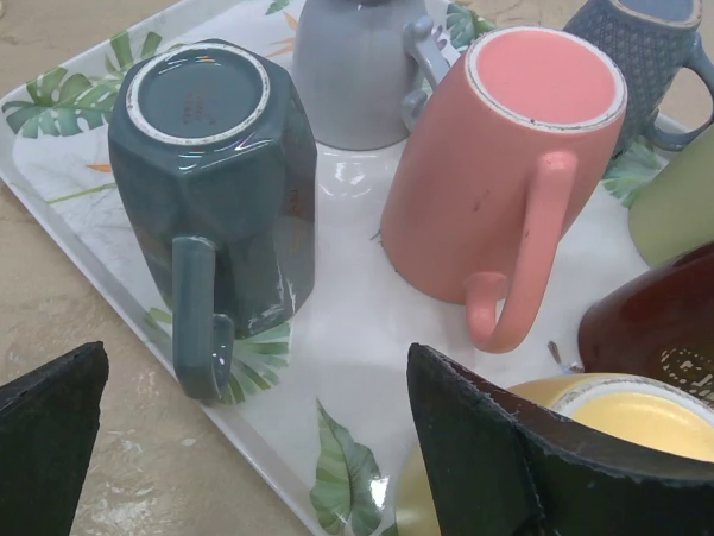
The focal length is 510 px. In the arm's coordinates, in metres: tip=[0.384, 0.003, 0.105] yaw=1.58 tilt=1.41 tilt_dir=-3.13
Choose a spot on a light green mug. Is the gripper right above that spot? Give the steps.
Light green mug: pixel (711, 197)
Spot straight below the gripper: (268, 438)
Error right in the image: about 0.203 m
Error up in the image: about 0.093 m
Image right, in the arm's axes = (cos(yaw), sin(yaw)) = (cos(1.58), sin(1.58)) = (-0.009, 1.000)
Image up, in the arm's axes = (-sin(yaw), cos(yaw)) = (-1.000, -0.009)
Move = error right * image right + error up * image up = 0.203 * (-0.009, 1.000) + 0.093 * (-1.000, -0.009) = (-0.095, 0.202) m
New position = tip + move = (0.384, 0.003) + (-0.095, 0.202) = (0.289, 0.205) m
Length of the move = sqrt((-0.095)^2 + 0.202^2) = 0.223 m
Lined up (within 0.02 m)? 0.223 >= 0.02, so no
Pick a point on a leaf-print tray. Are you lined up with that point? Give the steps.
Leaf-print tray: pixel (311, 415)
Spot straight below the gripper: (268, 438)
Error right in the image: about 0.019 m
Error up in the image: about 0.010 m
Image right, in the arm's axes = (cos(yaw), sin(yaw)) = (cos(1.58), sin(1.58)) = (-0.009, 1.000)
Image up, in the arm's axes = (-sin(yaw), cos(yaw)) = (-1.000, -0.009)
Move = error right * image right + error up * image up = 0.019 * (-0.009, 1.000) + 0.010 * (-1.000, -0.009) = (-0.010, 0.019) m
New position = tip + move = (0.384, 0.003) + (-0.010, 0.019) = (0.374, 0.022) m
Length of the move = sqrt((-0.010)^2 + 0.019^2) = 0.021 m
Lined up (within 0.02 m)? 0.021 >= 0.02, so no
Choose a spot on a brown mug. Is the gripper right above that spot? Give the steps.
Brown mug: pixel (683, 328)
Spot straight below the gripper: (268, 438)
Error right in the image: about 0.155 m
Error up in the image: about 0.023 m
Image right, in the arm's axes = (cos(yaw), sin(yaw)) = (cos(1.58), sin(1.58)) = (-0.009, 1.000)
Image up, in the arm's axes = (-sin(yaw), cos(yaw)) = (-1.000, -0.009)
Move = error right * image right + error up * image up = 0.155 * (-0.009, 1.000) + 0.023 * (-1.000, -0.009) = (-0.024, 0.155) m
New position = tip + move = (0.384, 0.003) + (-0.024, 0.155) = (0.360, 0.158) m
Length of the move = sqrt((-0.024)^2 + 0.155^2) = 0.157 m
Lined up (within 0.02 m)? 0.157 >= 0.02, so no
